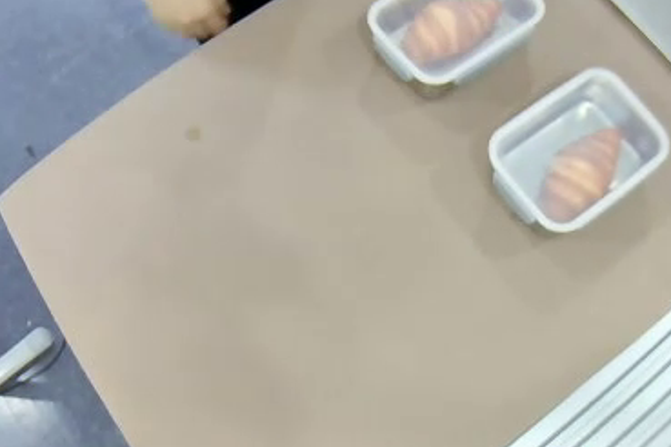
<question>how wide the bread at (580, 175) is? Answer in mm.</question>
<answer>69 mm</answer>
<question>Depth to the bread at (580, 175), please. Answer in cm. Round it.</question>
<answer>68 cm</answer>
